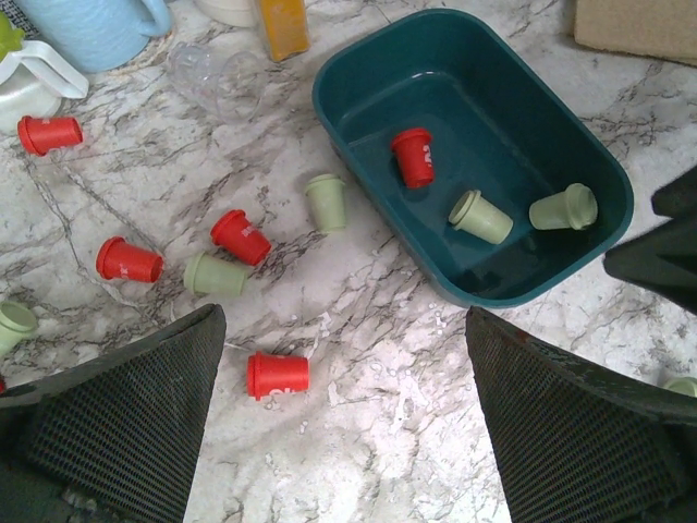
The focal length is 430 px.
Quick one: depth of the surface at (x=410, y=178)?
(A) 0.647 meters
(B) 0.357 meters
B
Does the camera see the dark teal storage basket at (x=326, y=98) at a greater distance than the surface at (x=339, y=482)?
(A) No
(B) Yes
B
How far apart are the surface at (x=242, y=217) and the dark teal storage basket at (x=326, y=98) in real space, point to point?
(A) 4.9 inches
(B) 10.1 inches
A
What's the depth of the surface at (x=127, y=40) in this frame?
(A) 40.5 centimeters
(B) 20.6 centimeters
A
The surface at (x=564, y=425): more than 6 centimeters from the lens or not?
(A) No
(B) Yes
B
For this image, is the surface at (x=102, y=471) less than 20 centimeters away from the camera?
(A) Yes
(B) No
A
